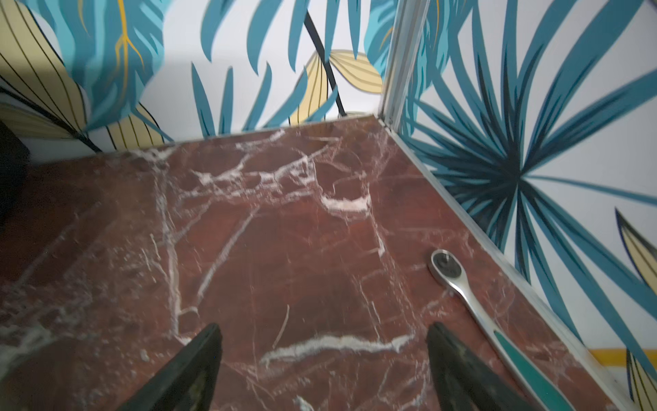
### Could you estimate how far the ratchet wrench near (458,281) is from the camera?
8.7 in

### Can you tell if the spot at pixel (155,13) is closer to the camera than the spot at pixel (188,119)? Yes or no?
Yes

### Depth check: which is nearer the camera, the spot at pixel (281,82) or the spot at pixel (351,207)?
The spot at pixel (351,207)

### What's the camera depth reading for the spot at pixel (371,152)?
14.7 in

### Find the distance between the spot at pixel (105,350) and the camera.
7.5 in

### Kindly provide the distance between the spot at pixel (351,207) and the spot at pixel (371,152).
4.6 in

